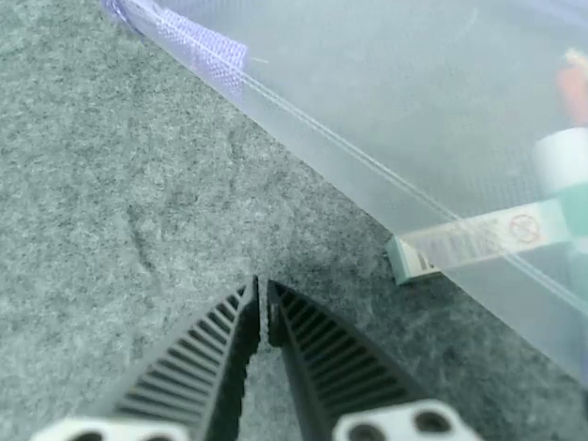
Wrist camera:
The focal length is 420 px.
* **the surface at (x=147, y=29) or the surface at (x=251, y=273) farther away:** the surface at (x=147, y=29)
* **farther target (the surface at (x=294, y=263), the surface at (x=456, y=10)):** the surface at (x=456, y=10)
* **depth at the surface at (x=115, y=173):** 16.5 centimetres
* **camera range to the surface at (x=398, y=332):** 15.1 centimetres
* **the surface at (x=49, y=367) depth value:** 14.6 centimetres
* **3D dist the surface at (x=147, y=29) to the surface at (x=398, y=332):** 16.0 centimetres
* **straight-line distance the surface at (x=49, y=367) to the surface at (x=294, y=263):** 9.2 centimetres
